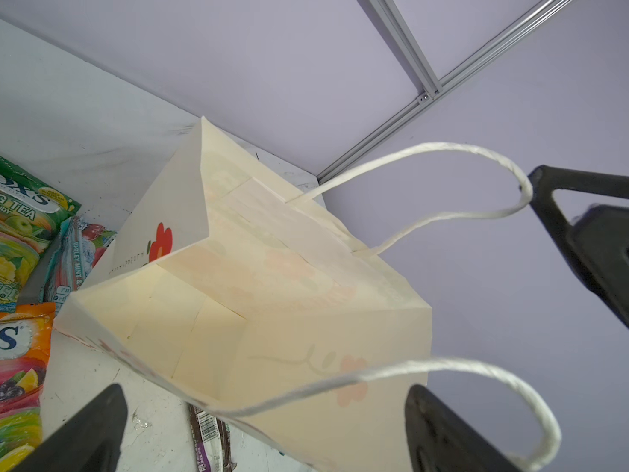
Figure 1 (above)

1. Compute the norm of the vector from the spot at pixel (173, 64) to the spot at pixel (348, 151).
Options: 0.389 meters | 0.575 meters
0.575 meters
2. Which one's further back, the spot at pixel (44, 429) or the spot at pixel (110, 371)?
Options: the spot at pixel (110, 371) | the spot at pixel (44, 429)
the spot at pixel (110, 371)
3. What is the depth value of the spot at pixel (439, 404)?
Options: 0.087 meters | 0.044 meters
0.087 meters
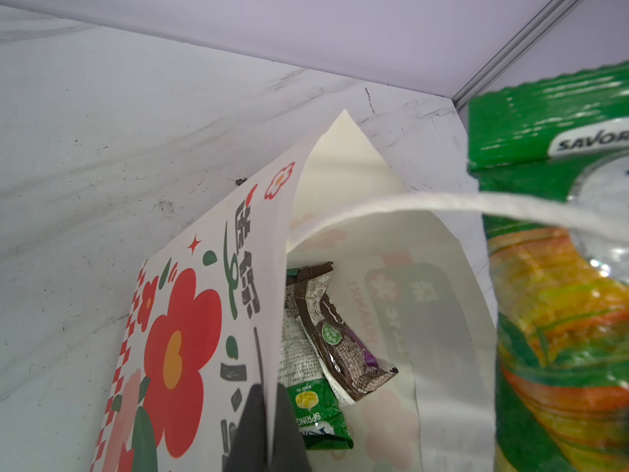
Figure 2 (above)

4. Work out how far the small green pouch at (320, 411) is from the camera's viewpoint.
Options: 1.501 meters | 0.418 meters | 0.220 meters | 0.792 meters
0.220 meters
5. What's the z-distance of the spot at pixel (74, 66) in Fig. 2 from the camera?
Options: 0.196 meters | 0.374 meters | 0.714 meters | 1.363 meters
0.374 meters
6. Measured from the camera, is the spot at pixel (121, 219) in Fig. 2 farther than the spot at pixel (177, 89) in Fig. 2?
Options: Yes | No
No
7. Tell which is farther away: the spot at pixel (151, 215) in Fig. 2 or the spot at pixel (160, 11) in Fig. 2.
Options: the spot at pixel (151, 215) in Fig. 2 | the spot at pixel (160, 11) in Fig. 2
the spot at pixel (160, 11) in Fig. 2
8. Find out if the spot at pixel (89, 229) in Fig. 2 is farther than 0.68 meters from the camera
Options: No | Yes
No
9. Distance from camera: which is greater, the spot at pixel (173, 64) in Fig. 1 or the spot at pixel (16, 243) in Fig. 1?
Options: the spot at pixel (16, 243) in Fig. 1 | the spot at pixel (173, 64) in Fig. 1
the spot at pixel (173, 64) in Fig. 1
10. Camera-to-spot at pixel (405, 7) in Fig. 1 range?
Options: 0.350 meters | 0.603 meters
0.603 meters
